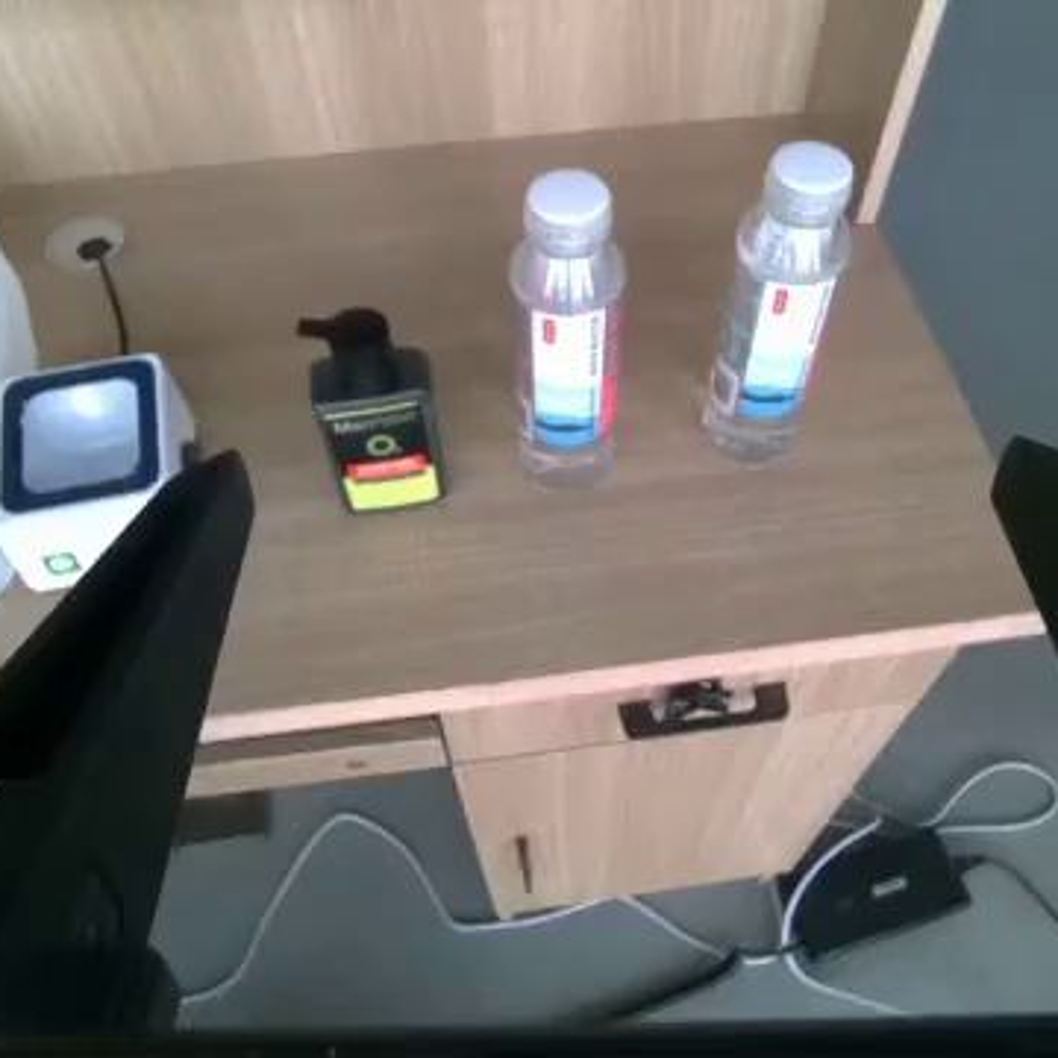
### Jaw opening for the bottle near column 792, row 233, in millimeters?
49 mm

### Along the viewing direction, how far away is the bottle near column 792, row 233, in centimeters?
46.0 cm

